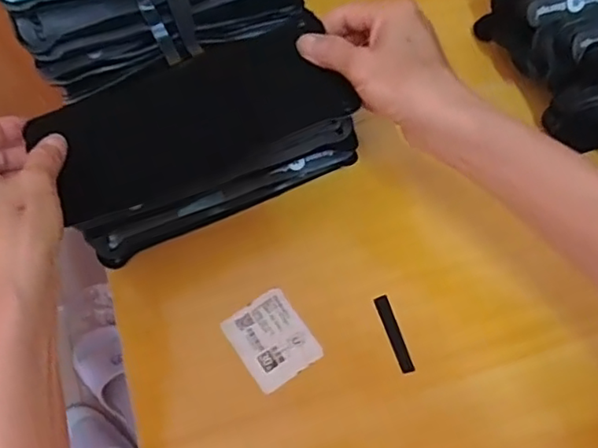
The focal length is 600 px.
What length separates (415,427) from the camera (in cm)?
51.7

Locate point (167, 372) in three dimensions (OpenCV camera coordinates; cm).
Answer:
(-11.3, 12.7, 51.1)

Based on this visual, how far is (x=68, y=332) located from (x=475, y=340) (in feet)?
2.02

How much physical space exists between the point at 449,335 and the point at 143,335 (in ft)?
0.86

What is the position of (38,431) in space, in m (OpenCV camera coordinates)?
(-0.118, 0.094, 0.269)

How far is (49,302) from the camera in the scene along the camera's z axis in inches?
11.43

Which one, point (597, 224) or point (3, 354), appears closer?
point (3, 354)

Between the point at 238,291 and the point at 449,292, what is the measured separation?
0.609 ft

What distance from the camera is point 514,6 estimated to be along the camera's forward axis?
1.509ft

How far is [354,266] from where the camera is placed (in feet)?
1.77

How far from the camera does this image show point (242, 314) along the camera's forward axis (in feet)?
1.38

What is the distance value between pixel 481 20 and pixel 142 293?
14.27 inches

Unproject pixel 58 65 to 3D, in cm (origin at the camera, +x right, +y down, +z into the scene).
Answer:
(-17.6, -11.6, 43.4)

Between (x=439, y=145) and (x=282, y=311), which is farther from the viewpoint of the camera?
(x=282, y=311)

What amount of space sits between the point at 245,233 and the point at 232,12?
19.0 centimetres

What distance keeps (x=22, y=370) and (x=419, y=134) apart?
0.775 feet

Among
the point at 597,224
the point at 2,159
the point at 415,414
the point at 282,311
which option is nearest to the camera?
the point at 597,224

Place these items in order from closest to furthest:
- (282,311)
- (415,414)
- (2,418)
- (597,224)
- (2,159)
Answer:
(2,418) → (597,224) → (2,159) → (282,311) → (415,414)

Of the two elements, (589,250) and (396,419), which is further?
(396,419)

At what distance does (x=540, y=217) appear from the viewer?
32.7 centimetres

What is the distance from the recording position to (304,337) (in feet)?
1.36

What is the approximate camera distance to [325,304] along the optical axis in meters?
0.54

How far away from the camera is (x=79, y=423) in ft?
2.76
